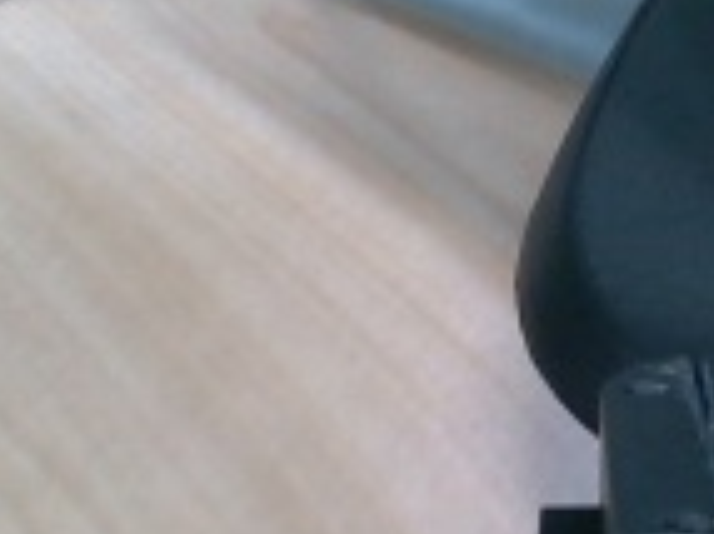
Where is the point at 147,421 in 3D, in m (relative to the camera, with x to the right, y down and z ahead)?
(-0.034, 0.027, 0.196)

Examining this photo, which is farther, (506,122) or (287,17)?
(287,17)

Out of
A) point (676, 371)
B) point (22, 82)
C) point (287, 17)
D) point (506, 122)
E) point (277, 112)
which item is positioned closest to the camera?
point (676, 371)

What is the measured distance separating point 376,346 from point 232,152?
7.2 cm

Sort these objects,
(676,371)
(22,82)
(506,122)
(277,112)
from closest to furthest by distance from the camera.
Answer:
1. (676,371)
2. (506,122)
3. (277,112)
4. (22,82)

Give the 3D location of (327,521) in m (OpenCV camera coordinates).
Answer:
(-0.004, 0.038, 0.164)

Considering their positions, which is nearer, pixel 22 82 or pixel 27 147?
pixel 27 147

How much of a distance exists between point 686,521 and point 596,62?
0.459 ft

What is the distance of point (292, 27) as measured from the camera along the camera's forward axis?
0.870 feet

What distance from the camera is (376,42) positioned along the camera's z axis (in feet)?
0.81

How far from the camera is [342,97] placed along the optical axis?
9.40 inches

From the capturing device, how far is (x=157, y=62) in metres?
0.28

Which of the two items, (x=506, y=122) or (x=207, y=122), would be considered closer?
(x=506, y=122)

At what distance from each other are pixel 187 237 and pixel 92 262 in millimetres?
21

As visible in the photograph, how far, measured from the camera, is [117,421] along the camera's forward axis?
199mm

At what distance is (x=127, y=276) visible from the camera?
0.742ft

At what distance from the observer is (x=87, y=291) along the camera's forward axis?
0.23 m

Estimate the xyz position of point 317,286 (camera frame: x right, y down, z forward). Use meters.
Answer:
(-0.006, 0.004, 0.201)

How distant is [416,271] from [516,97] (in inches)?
1.78

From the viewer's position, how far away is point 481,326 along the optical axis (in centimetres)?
17.7

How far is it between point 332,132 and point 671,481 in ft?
0.53

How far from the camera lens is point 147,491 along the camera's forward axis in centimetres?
18.4
